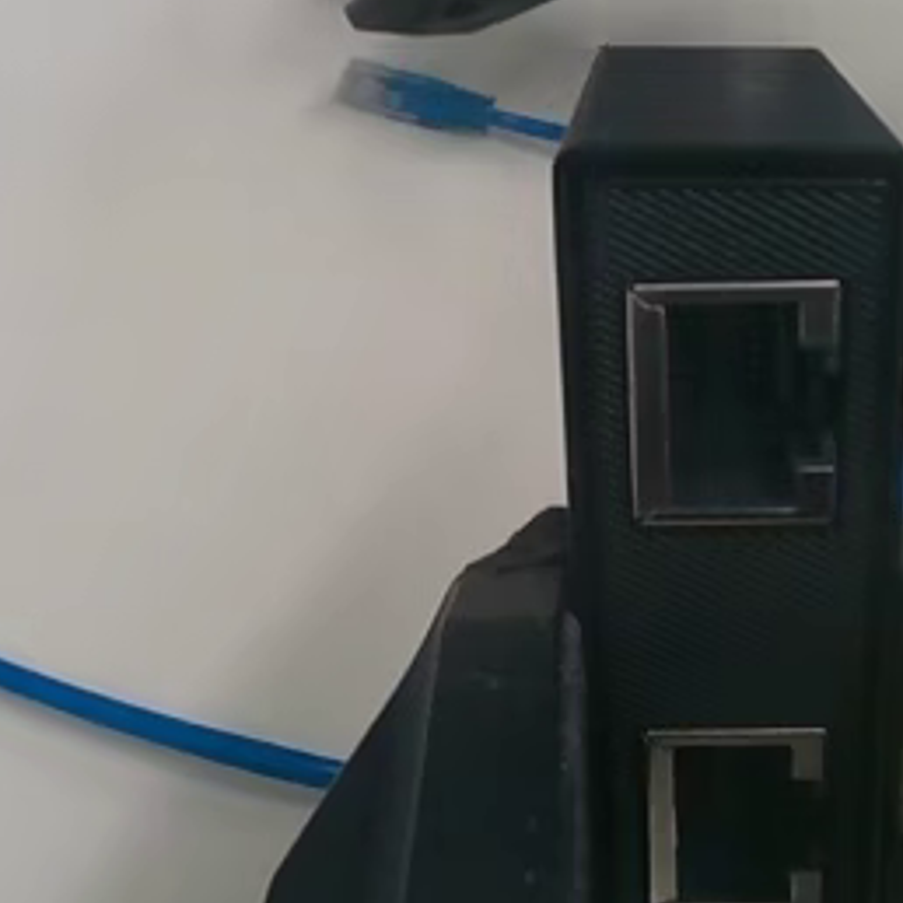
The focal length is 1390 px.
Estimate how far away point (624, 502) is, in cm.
7.9
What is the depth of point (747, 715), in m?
0.082
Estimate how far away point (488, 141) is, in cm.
36.2
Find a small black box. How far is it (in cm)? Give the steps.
Pixel: (736, 197)
Edge pixels: (572, 521), (901, 521)
Apparent span = 901 - 572 = 329 px
Physical span ≈ 1.9 cm
Depth = focal length · physical span / apparent span = 1390 · 1.9 / 329 = 8.0 cm
